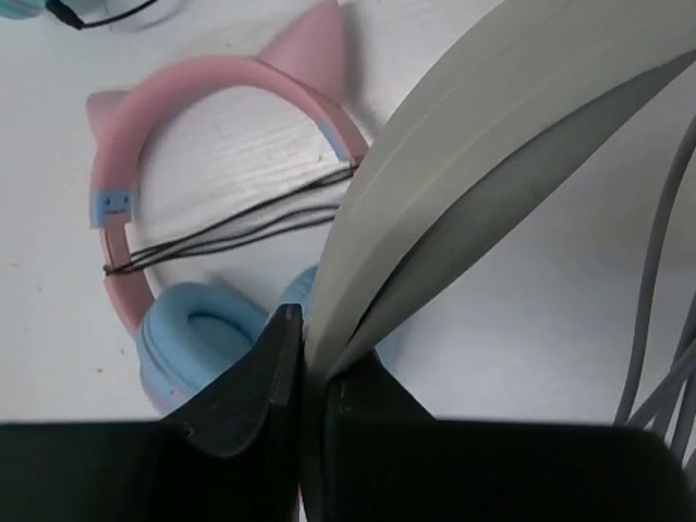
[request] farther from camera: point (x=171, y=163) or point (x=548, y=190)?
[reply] Point (x=171, y=163).
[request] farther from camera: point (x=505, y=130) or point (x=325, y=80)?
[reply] Point (x=325, y=80).
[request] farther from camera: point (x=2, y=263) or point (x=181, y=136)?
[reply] Point (x=2, y=263).
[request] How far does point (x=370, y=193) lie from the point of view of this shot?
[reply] 3.8 inches.
